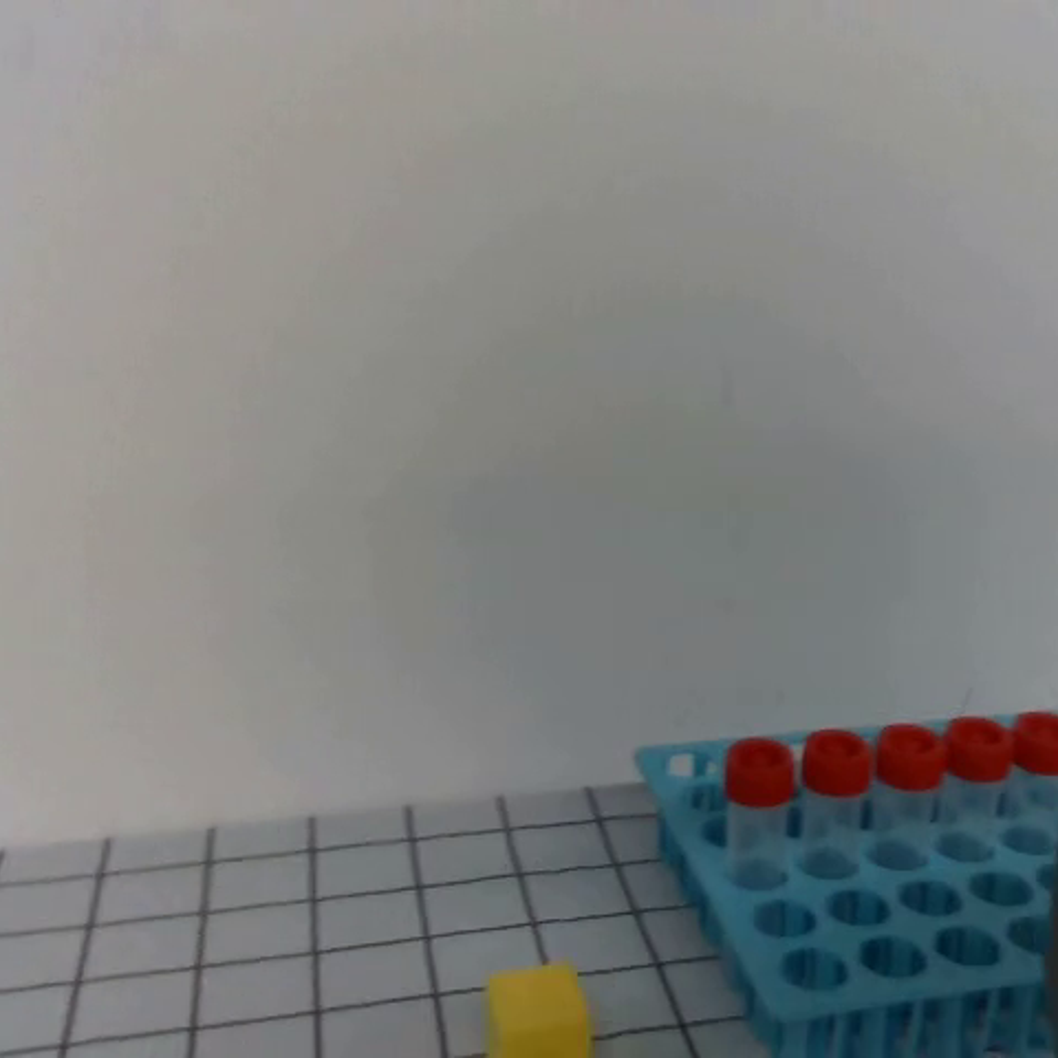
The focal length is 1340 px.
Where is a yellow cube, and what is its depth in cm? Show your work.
Location: (541, 1015)
Edge pixels: (488, 1010), (587, 1010)
Span in pixels = 587 - 488 = 99 px
True span ~ 3.8 cm
Distance = focal length * true span / span in pixels = 1340 * 3.8 / 99 = 51.4 cm
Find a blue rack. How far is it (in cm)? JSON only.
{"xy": [935, 915], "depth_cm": 57.7}
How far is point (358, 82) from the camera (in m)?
0.589
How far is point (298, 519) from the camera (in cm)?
65.2
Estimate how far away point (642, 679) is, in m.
0.732
